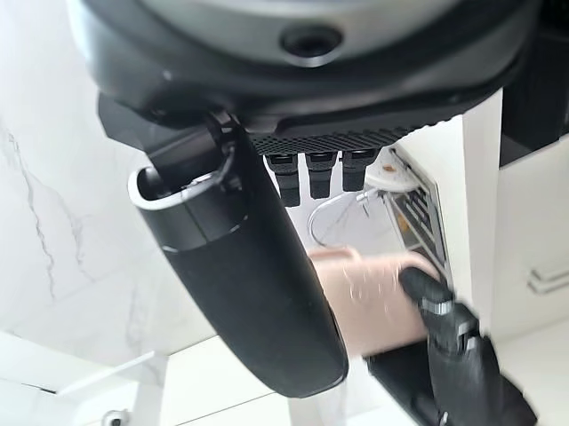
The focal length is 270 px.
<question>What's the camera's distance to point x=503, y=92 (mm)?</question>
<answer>The depth is 290 millimeters.</answer>
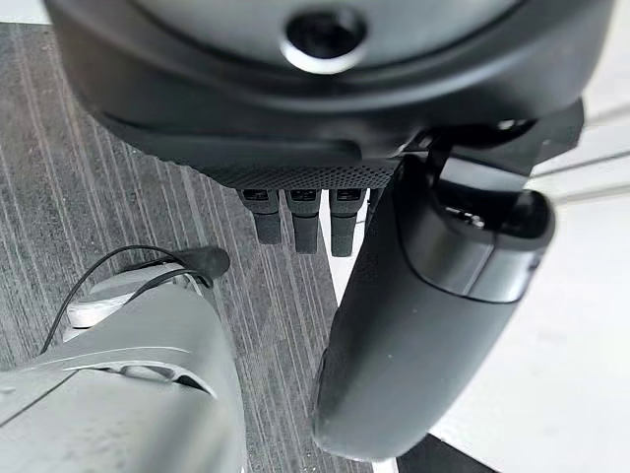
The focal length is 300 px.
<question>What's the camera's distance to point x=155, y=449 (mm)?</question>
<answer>The depth is 127 millimeters.</answer>
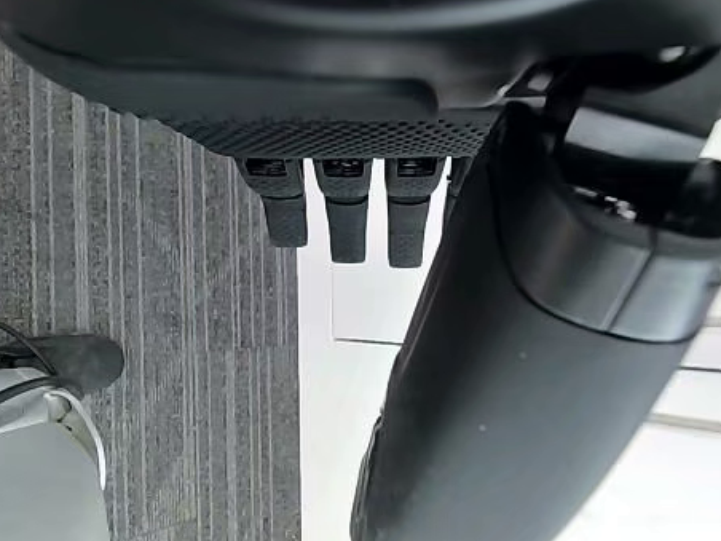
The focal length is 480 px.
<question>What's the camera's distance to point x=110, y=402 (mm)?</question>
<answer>The depth is 558 millimeters.</answer>
